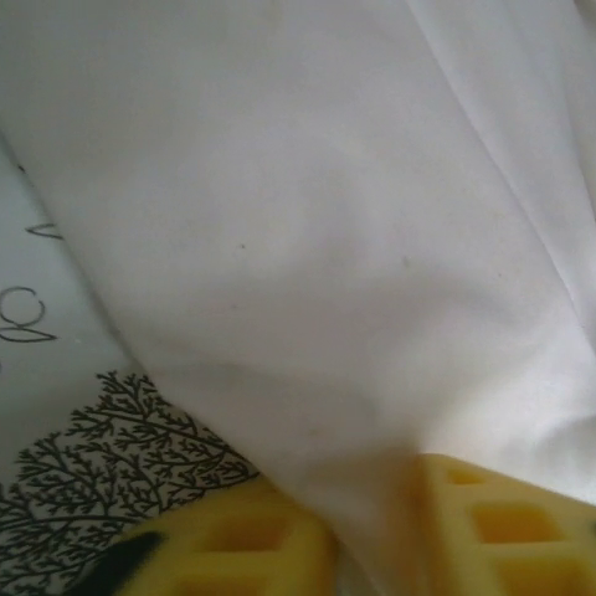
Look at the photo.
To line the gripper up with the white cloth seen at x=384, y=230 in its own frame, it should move 0.1 centimetres to the right and 4.0 centimetres up.
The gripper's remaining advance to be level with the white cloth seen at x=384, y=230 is 2.8 centimetres.
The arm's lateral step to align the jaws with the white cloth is 0.1 centimetres to the right.
